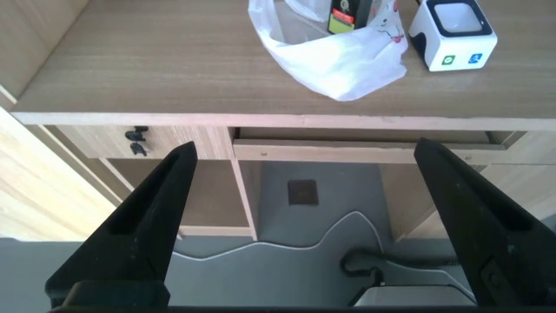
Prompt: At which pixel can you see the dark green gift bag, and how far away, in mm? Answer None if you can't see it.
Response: None

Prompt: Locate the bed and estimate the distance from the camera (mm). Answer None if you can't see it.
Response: None

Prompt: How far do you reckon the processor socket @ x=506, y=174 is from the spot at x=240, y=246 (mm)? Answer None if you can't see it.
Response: None

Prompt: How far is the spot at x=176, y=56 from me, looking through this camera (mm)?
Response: Around 498 millimeters.

